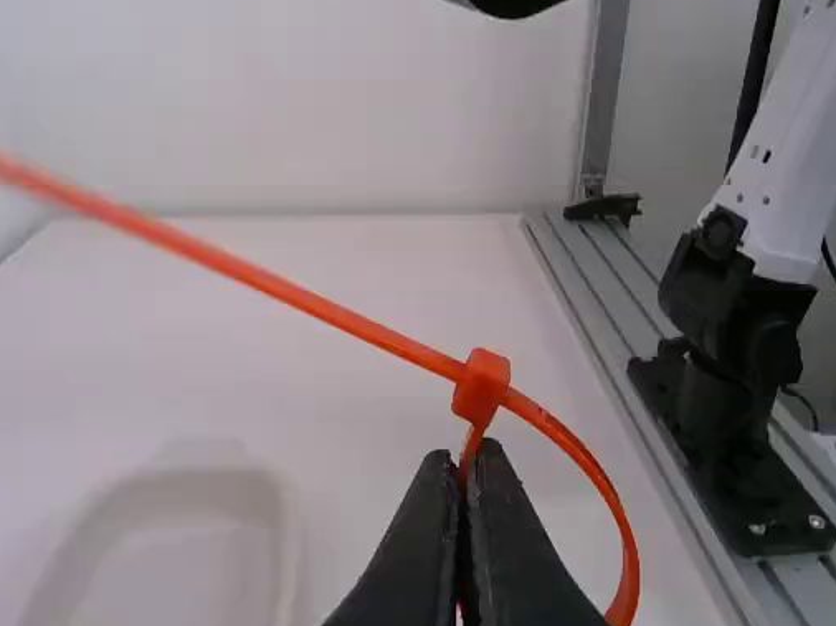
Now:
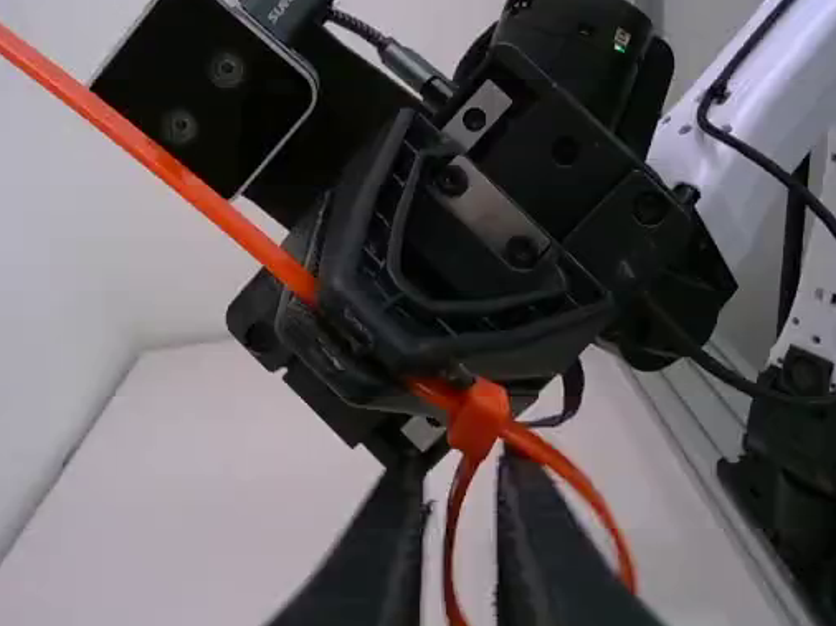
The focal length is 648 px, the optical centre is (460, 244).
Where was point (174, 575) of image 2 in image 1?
[42, 414]
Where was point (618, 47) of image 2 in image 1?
moved
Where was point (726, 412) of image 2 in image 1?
[646, 323]
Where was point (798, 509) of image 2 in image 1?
[701, 394]
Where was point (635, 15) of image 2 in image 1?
moved
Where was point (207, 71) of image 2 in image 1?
moved
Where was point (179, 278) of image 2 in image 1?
[101, 141]
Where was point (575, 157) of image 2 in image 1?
moved
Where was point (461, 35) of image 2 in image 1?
out of view
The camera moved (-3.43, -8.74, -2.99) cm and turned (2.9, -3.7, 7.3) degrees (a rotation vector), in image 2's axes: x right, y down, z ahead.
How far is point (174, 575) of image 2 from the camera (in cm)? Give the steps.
Same point in image 1: (42, 414)
Lens distortion: small
Corrected for the turn = (42, 414) rotated by (-2.9, 3.7, -7.3) degrees = (119, 491)
Shift in y = 491 - 575 = -84 px
Pixels from centre = 491 - 244 = 247 px
Depth = (focal length × move down - pixels from centre × move ahead) / shift = (648 × (-8.74) - 247 × (-2.99)) / (-84) = (-5663.52 - (-738.53)) / (-84) = -4924.99 / (-84) = 58.6 cm
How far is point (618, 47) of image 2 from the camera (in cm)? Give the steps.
Same point in image 1: it moved, so can't triangulate
Estimated depth ≈ 22.5 cm
